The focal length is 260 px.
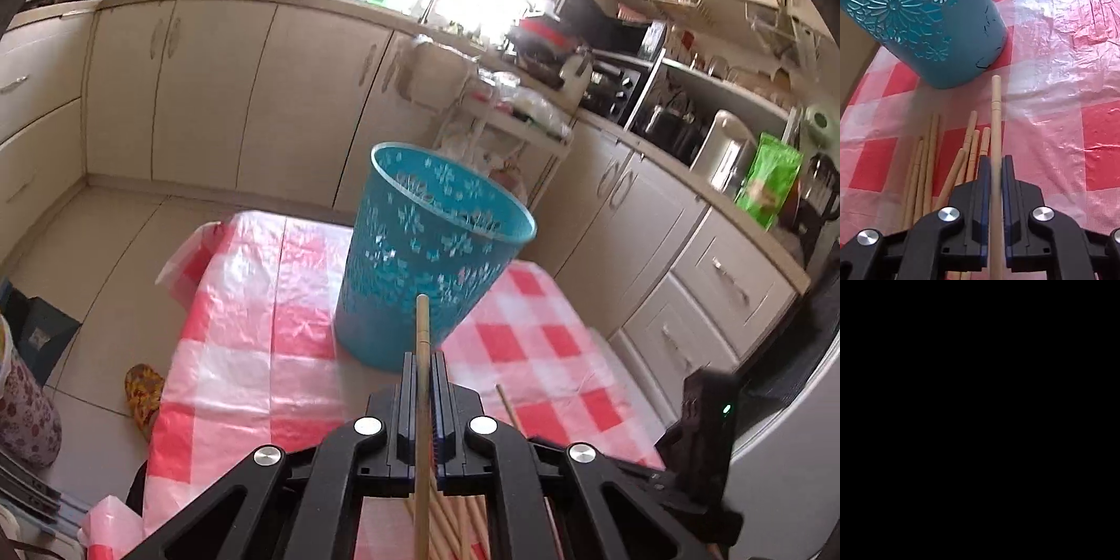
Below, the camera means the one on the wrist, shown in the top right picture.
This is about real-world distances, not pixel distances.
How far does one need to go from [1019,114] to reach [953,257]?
0.429ft

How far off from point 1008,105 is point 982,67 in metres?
0.05

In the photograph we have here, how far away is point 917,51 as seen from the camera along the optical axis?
0.20 m

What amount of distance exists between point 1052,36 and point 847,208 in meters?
0.25

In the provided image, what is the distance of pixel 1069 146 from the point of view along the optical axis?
153 mm

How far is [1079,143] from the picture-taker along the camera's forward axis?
0.15 metres

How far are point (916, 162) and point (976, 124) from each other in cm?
6.0

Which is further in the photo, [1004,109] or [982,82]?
[982,82]

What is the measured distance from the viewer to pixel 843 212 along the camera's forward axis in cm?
22.9

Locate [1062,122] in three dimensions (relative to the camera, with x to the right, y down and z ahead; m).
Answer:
(0.054, -0.011, 0.163)

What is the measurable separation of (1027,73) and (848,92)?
1.32 m

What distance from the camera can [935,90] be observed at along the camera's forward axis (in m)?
0.25

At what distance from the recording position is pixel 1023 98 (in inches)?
7.45

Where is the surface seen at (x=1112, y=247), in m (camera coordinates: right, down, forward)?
(0.037, 0.032, 0.063)

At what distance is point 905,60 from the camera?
214mm

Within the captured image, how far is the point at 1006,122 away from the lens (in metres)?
0.19

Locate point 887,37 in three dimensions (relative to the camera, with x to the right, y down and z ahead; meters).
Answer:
(-0.073, -0.077, 0.182)

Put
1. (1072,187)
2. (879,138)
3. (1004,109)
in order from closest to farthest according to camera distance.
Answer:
(1072,187), (1004,109), (879,138)

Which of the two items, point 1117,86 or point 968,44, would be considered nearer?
point 1117,86

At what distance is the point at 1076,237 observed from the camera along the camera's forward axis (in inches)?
2.69

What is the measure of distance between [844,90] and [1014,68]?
1.30 metres

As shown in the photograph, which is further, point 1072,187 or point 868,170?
point 868,170

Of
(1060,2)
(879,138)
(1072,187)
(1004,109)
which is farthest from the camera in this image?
(879,138)
